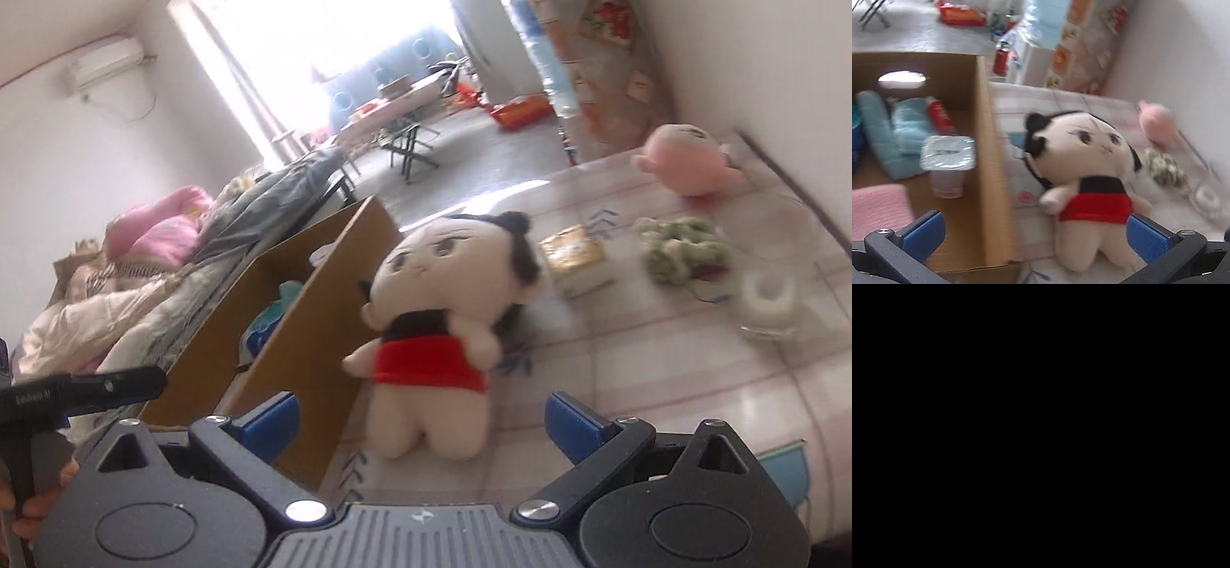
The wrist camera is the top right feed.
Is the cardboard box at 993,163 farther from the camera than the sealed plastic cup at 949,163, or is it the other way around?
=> sealed plastic cup
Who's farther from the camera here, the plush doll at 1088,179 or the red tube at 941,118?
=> red tube
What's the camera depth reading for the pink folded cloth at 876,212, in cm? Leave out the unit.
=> 26.6
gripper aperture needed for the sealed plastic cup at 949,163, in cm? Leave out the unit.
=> 6.1
